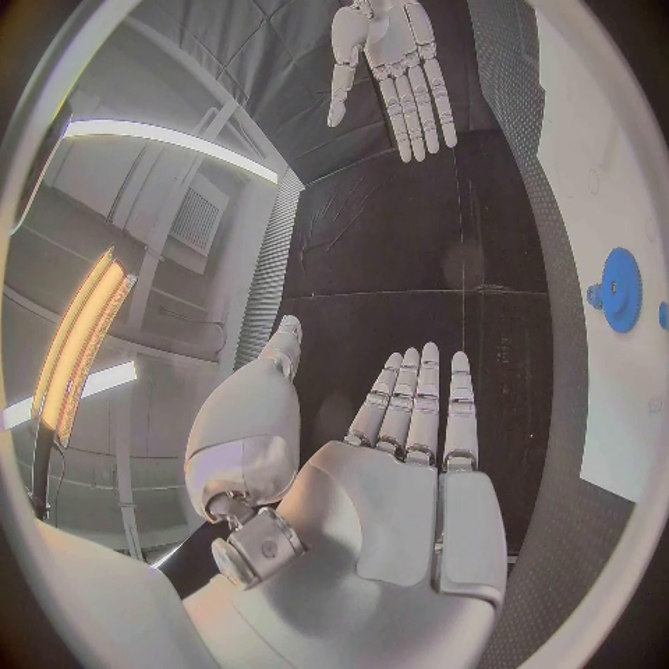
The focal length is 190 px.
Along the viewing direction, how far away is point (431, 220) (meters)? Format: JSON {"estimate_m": 0.756}
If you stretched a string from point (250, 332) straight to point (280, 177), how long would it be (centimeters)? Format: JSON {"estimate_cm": 132.8}
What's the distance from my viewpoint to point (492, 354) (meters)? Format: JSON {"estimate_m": 0.563}
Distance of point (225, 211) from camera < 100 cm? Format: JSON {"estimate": false}
